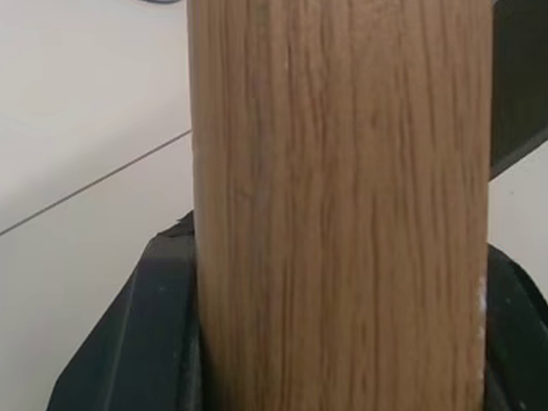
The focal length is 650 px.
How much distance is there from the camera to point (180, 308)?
7.0cm

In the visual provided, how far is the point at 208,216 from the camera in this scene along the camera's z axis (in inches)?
2.68

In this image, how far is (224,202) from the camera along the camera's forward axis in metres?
0.066

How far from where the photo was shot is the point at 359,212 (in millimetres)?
63

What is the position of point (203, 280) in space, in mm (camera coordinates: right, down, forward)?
(-8, 8, 69)

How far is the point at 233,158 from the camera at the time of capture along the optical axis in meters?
0.066

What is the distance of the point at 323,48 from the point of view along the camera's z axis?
0.063m

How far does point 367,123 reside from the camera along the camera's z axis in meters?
0.064

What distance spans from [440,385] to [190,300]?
2.8 cm

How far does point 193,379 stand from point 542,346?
0.035m

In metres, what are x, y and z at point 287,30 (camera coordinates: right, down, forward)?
(0.001, -0.017, 0.063)

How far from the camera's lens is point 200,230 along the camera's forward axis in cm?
7.0

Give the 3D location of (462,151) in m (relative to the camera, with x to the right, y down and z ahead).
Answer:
(0.019, -0.005, 0.065)

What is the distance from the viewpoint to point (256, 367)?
2.56 inches

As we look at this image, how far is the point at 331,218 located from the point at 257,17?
0.021 m

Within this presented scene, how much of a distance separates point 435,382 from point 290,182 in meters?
0.024

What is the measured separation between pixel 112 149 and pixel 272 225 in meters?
0.301
